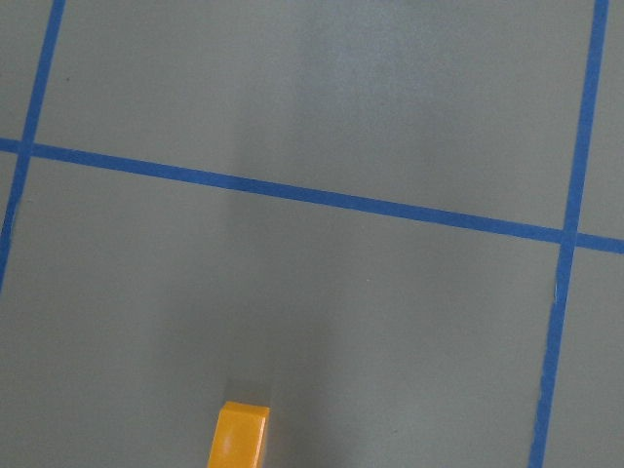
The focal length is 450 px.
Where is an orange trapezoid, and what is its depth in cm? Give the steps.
Location: (242, 436)
Edges: (215, 433), (264, 441)
Apparent size = √((264 - 215)² + (441 - 433)²) = 50 px
Actual size ≈ 3.2 cm
Distance from the camera = focal length × actual size / apparent size = 450 × 3.2 / 50 = 28.8 cm
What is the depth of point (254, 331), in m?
0.321
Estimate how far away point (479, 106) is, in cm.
32.5
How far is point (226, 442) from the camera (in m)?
0.289
